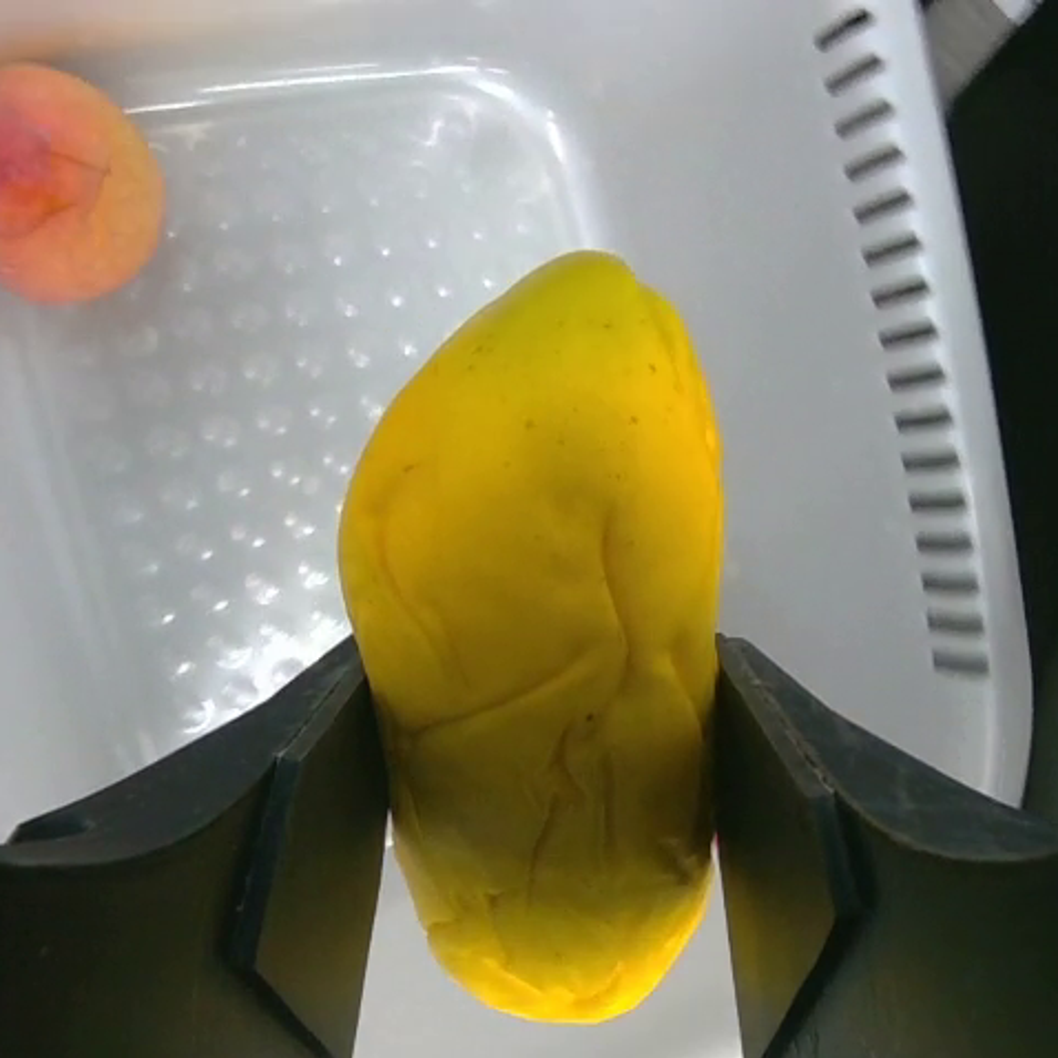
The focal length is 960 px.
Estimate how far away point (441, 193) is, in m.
0.353
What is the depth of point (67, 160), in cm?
25.7
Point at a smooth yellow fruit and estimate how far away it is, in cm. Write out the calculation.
Position in the image: (527, 552)
Edges: (354, 630), (712, 642)
Size in pixels = sqrt((712 - 354)**2 + (642 - 630)**2) = 358 px
True size ~ 4.5 cm
Depth = focal length * true size / size in pixels = 960 * 4.5 / 358 = 12.1 cm
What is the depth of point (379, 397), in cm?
34.9
